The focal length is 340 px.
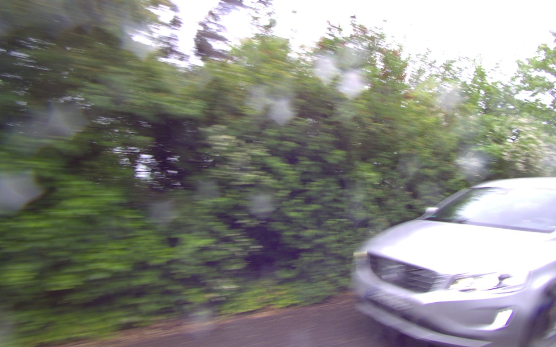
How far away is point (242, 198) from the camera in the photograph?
4337 millimetres

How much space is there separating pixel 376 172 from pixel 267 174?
1943 mm

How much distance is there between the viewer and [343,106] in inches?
177

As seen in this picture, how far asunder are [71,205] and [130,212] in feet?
1.91

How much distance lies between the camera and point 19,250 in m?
3.36

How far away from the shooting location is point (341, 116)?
465cm

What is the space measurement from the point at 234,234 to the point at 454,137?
15.8 ft

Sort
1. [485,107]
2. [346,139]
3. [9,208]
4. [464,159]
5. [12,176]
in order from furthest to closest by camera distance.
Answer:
[485,107]
[464,159]
[346,139]
[9,208]
[12,176]

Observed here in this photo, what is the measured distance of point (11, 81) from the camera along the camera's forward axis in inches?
133

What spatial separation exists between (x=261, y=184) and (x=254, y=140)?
0.58m

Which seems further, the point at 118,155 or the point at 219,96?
the point at 219,96

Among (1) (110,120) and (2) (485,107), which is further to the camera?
(2) (485,107)

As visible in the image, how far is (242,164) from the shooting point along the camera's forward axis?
4320 millimetres

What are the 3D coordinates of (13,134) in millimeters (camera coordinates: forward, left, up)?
(3535, 2593, 361)

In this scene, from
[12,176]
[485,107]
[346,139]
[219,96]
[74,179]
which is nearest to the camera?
[12,176]

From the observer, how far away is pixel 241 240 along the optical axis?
4.38 meters

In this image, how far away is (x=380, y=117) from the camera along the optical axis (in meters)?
5.01

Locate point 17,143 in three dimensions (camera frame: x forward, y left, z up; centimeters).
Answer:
(342, 247, 27)

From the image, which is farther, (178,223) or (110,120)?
(178,223)

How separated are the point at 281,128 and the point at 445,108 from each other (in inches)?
180

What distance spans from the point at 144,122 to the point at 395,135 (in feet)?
12.3

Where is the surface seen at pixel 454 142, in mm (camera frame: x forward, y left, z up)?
(6354, -3372, 571)

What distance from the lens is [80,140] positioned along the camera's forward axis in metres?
3.68
